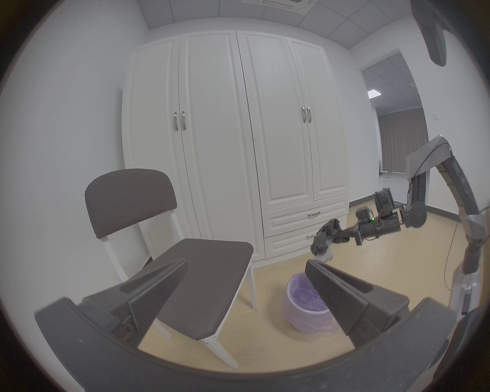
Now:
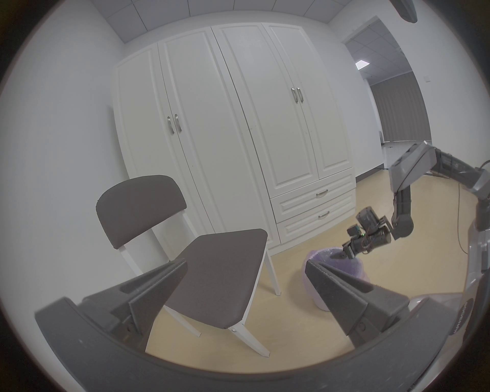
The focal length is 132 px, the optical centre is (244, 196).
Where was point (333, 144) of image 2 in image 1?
[333, 168]
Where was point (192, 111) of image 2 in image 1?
[199, 111]
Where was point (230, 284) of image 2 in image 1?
[207, 296]
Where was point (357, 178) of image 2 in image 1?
[350, 203]
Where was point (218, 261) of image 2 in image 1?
[199, 269]
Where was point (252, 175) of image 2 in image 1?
[247, 186]
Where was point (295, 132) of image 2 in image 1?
[297, 151]
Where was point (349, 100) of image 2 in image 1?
[355, 127]
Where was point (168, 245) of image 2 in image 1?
[151, 241]
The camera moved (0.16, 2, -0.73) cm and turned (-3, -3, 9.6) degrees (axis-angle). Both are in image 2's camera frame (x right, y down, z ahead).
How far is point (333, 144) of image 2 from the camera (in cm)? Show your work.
Same point in image 1: (333, 168)
Lens distortion: too large to triangulate
Estimated depth ≈ 82.8 cm
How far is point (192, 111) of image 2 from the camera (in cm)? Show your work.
Same point in image 1: (199, 111)
Lens distortion: too large to triangulate
Estimated depth ≈ 64.5 cm
